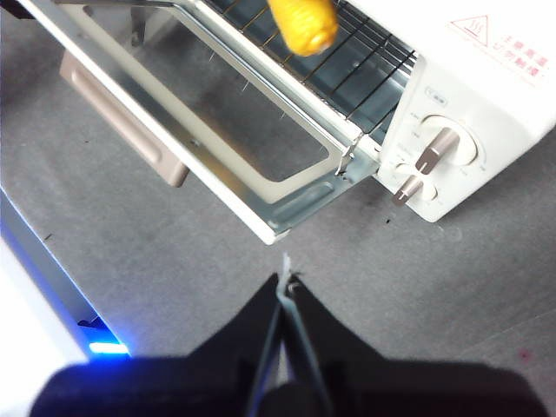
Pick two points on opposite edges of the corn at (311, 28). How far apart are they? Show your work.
Physical size: about 4.2 cm
Edge pixels: (278, 28), (338, 28)
Size in the image = 338 - 278 = 60 px
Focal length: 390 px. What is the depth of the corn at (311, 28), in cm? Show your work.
Distance = focal length * physical size / size in the image = 390 * 4.2 / 60 = 27.3 cm
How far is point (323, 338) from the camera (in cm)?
8.7
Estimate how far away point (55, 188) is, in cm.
39.4
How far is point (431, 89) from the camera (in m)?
0.203
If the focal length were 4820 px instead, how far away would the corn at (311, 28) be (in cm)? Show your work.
Distance = focal length * physical size / size in the image = 4820 * 4.2 / 60 = 337.4 cm
